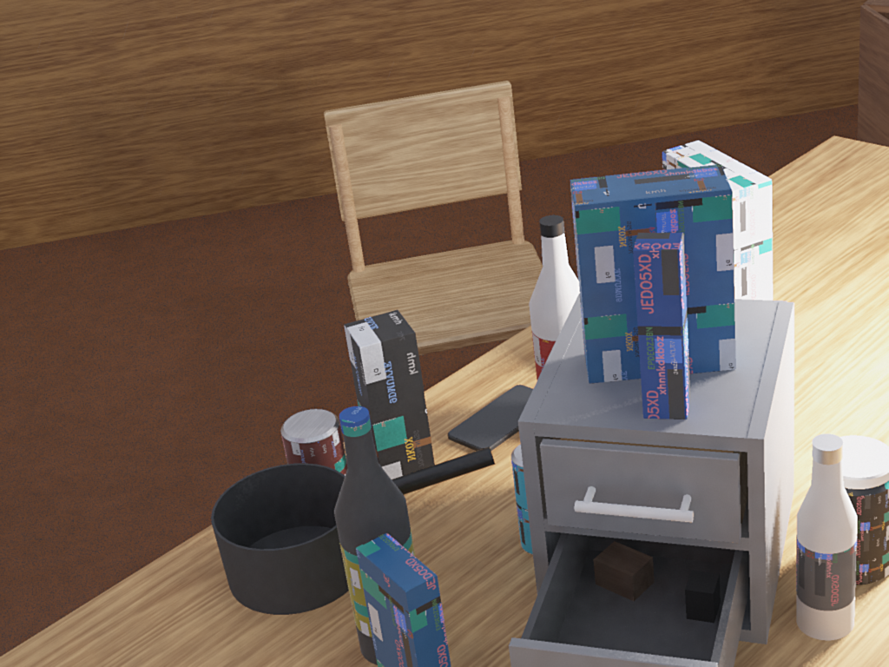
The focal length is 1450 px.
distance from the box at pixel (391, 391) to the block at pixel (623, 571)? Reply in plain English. It's about 38 cm.
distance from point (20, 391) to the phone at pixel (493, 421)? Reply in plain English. It's about 240 cm.
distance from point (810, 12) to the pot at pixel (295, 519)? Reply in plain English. It's about 367 cm.
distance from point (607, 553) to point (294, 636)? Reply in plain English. It's about 36 cm.
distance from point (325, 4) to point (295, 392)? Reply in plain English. It's about 146 cm.
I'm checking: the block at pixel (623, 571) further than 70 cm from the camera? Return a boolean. True
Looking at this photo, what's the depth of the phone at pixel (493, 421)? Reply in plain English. 195 cm, roughly.
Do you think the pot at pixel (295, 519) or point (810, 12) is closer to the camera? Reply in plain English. Pretty sure it's the pot at pixel (295, 519).
